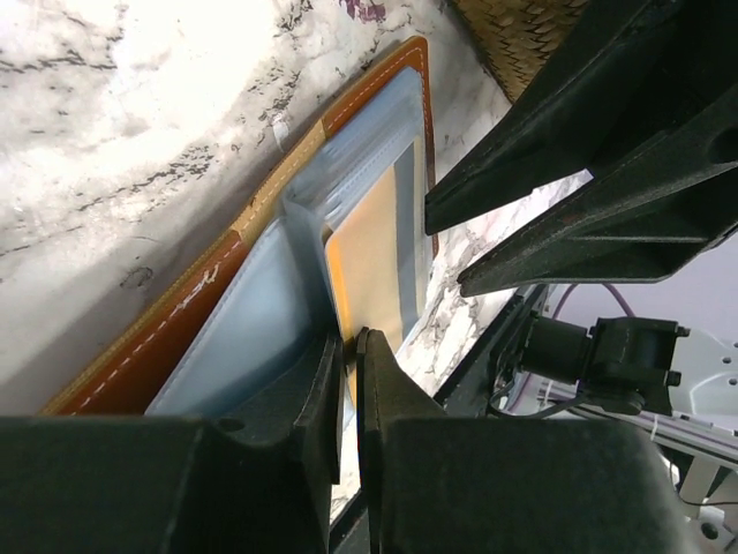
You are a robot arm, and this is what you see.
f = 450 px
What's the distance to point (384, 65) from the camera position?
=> 5.6 in
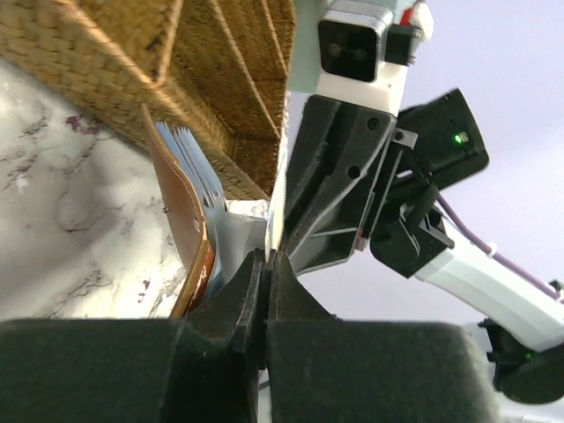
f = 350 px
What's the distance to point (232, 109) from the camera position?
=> 13.9 in
